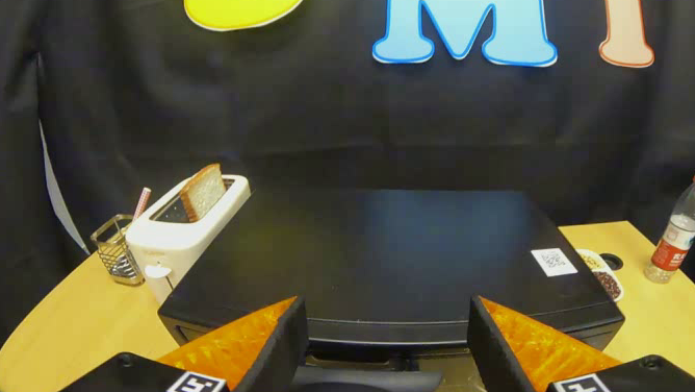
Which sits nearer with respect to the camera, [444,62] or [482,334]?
[482,334]

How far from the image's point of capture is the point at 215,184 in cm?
44.6

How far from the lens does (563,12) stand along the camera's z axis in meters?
0.44

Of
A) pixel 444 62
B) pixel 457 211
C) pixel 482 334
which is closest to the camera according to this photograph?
pixel 482 334

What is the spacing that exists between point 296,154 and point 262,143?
6.9cm

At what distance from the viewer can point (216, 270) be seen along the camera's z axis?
0.24 m

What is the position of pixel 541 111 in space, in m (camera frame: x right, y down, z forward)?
(0.359, -0.176, 0.531)

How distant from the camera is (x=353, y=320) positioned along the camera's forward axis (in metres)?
0.19

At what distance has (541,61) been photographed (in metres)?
0.49

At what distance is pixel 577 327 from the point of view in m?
0.16

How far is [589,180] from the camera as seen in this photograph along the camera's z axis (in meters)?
0.58

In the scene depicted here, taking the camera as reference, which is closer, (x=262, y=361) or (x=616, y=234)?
(x=262, y=361)

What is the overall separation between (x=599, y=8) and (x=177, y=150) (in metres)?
0.93

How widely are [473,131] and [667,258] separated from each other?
44.2 centimetres

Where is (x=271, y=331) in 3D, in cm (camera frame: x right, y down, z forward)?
(-3.1, 5.9, 11.7)

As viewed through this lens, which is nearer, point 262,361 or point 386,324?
point 262,361

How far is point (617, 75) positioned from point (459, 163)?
1.341 ft

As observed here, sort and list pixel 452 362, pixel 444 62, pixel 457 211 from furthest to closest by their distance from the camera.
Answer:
pixel 444 62
pixel 457 211
pixel 452 362

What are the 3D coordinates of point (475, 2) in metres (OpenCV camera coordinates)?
(0.211, -0.384, 0.459)

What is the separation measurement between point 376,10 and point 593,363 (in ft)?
1.96

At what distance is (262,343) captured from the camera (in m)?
0.11

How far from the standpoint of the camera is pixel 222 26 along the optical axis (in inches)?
20.23

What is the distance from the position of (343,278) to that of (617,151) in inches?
26.51
